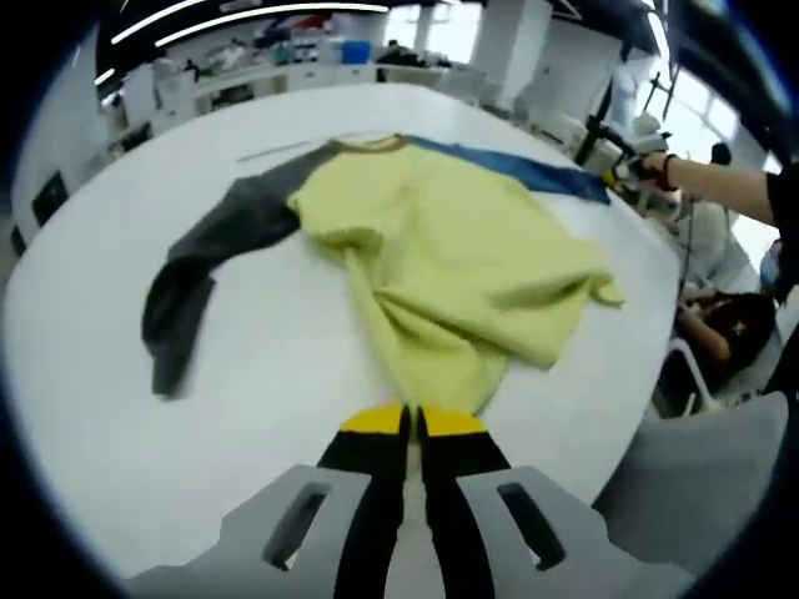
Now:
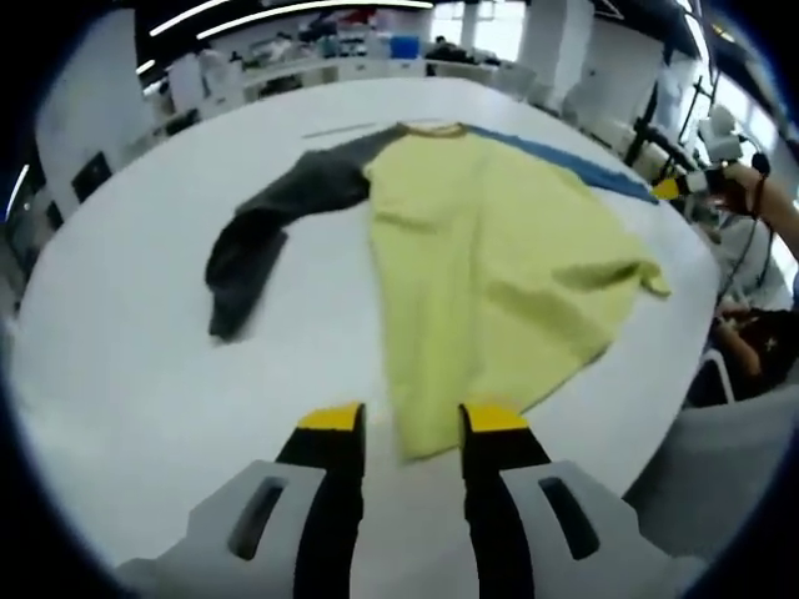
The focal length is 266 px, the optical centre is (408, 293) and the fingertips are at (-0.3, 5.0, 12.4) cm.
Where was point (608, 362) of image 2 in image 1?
[559, 380]
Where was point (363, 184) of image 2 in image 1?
[292, 214]
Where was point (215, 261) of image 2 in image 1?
[150, 315]
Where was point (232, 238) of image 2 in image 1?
[166, 288]
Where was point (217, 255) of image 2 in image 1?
[151, 308]
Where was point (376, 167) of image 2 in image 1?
[303, 195]
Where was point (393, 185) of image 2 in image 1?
[324, 211]
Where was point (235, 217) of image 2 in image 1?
[165, 265]
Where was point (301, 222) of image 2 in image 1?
[229, 265]
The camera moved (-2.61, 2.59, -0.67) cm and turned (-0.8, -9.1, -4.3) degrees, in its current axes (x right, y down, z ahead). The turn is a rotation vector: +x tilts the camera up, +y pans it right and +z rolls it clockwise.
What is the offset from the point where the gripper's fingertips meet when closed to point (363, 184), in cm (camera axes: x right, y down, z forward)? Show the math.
Same point in image 1: (292, 214)
Lens distortion: small
Without the rotation = (292, 214) rotated by (0.8, 9.1, 4.3) degrees = (345, 208)
Shift in y = 208 - 184 = 24 px
Pixels from centre = 208 - 293 = -85 px
Depth = (focal length · move down - pixels from centre · move ahead) / shift = (266 · 2.59 - (-85) · (-0.67)) / 24 = (688.94 - 56.95) / 24 = 631.99 / 24 = 26.3 cm
Right of the camera ≈ -4.8 cm
Down from the camera ≈ -11.6 cm
Offset = (right, down, depth) - fingertips = (-4.8, -11.6, 26.3) - (-0.3, 5.0, 12.4) = (-4.5, -16.6, 13.9) cm
Between the fingers? no
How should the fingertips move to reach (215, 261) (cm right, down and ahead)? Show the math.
Same point in image 1: (150, 315)
Lens distortion: too large to triangulate
Depth ≈ 17.1 cm
Right of the camera ≈ -15.5 cm
Down from the camera ≈ -2.5 cm
Offset = (right, down, depth) - fingertips = (-15.5, -2.5, 17.1) - (-0.3, 5.0, 12.4) = (-15.2, -7.5, 4.7) cm
Between the fingers? no
